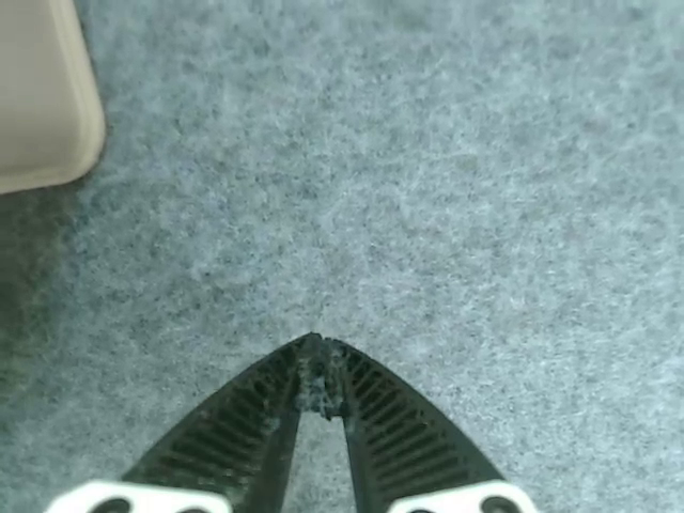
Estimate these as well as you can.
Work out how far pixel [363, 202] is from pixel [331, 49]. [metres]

Looks like 0.044 m.

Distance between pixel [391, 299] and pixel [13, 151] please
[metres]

Around 0.109 m.

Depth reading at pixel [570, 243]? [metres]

Roughly 0.145 m.

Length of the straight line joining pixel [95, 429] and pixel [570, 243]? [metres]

Estimated: 0.167 m.

